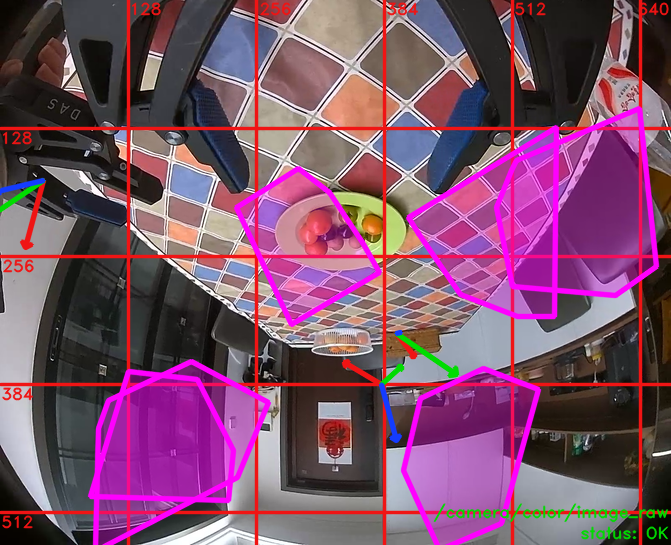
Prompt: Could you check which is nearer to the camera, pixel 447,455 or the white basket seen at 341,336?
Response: The white basket seen at 341,336

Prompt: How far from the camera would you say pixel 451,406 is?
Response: 188.3 cm

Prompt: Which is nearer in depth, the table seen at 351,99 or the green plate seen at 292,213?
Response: The table

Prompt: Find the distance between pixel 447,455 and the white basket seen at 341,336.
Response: 156.8 cm

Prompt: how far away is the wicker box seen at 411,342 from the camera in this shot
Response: 103.8 cm

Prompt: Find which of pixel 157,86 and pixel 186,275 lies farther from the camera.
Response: Pixel 186,275

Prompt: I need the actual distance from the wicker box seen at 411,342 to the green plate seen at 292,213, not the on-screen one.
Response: 87.1 cm

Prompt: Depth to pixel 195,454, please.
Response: 133.3 cm

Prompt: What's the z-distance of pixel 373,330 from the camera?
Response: 104.8 cm

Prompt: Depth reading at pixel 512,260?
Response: 55.3 cm

